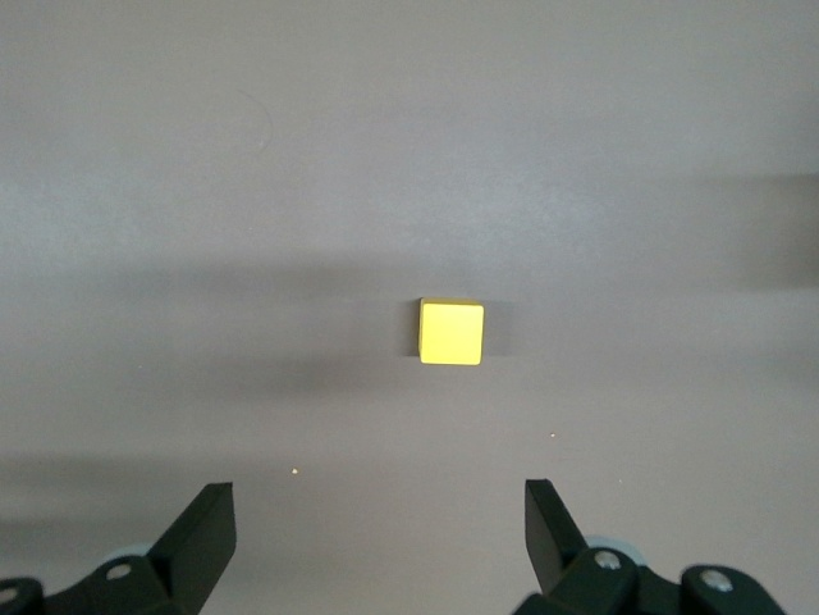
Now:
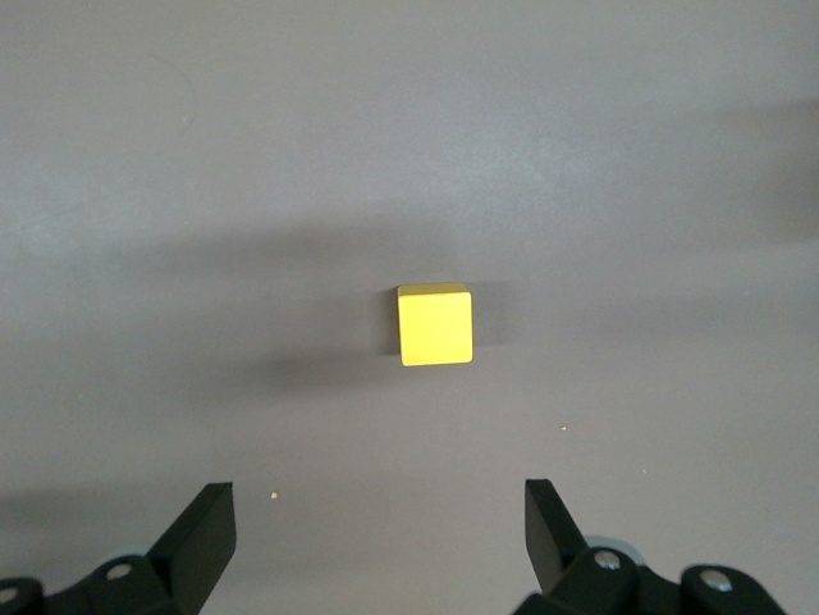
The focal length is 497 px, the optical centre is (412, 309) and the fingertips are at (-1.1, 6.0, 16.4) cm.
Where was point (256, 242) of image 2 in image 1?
[305, 251]
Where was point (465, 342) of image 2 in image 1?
[475, 348]
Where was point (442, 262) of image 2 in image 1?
[460, 281]
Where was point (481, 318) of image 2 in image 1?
[490, 331]
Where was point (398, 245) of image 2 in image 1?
[425, 263]
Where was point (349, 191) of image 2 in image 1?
[388, 215]
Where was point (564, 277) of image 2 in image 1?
[563, 303]
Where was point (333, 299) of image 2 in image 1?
[364, 303]
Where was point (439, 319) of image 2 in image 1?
[455, 325]
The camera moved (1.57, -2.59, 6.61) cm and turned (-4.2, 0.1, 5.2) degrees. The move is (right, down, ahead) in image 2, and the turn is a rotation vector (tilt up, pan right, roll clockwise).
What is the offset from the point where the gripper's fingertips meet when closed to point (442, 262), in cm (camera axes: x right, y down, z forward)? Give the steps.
In image 1: (460, 281)
Lens distortion: small
Without the rotation = (460, 281) rotated by (4.2, -0.1, -5.2) degrees = (455, 240)
Disparity in y = 240 - 262 = -22 px
Pixels from centre = 240 - 309 = -69 px
Depth = (focal length * move down - pixels from centre * move ahead) / disparity = (497 * (-2.59) - (-69) * 6.61) / (-22) = (-1287.23 - (-456.09)) / (-22) = -831.14 / (-22) = 37.8 cm
Right of the camera = (x - centre x) * depth / focal length = (442 - 412) * 37.8 / 497 = 2.3 cm
Down from the camera = (y - centre y) * depth / focal length = (262 - 309) * 37.8 / 497 = -3.6 cm
Offset = (right, down, depth) - fingertips = (2.3, -3.6, 37.8) - (-1.1, 6.0, 16.4) = (3.4, -9.6, 21.4) cm
Between the fingers? no
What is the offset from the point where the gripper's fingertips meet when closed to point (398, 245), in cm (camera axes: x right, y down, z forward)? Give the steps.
In image 1: (425, 263)
Lens distortion: small
Without the rotation = (425, 263) rotated by (4.2, -0.1, -5.2) degrees = (418, 225)
Disparity in x = 418 - 398 = 20 px
Pixels from centre = 418 - 412 = 6 px
Depth = (focal length * move right - pixels from centre * move ahead) / disparity = (497 * 1.57 - 6 * 6.61) / 20 = (780.29 - 39.66) / 20 = 740.63 / 20 = 37.0 cm
Right of the camera = (x - centre x) * depth / focal length = (398 - 412) * 37.0 / 497 = -1.0 cm
Down from the camera = (y - centre y) * depth / focal length = (245 - 309) * 37.0 / 497 = -4.8 cm
Offset = (right, down, depth) - fingertips = (-1.0, -4.8, 37.0) - (-1.1, 6.0, 16.4) = (0.1, -10.8, 20.6) cm
Between the fingers? no
